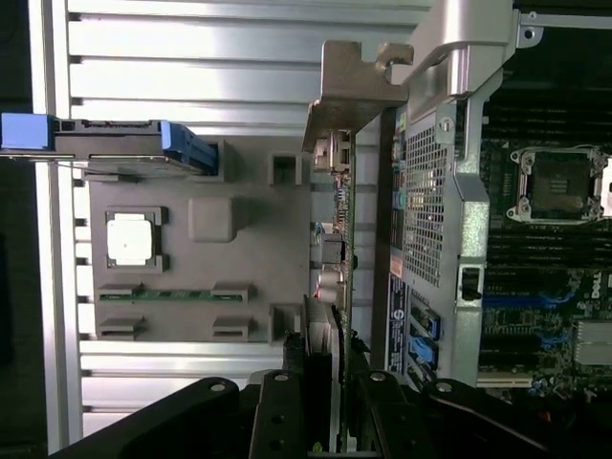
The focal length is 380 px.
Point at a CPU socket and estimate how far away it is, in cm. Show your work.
Location: (559, 179)
Edges: (517, 185), (601, 185)
Apparent size = 601 - 517 = 84 px
True size ≈ 8.2 cm
Distance = focal length * true size / apparent size = 380 * 8.2 / 84 = 37.1 cm
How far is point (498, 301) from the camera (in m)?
0.378
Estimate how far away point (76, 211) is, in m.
0.377
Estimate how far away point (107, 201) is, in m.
0.370
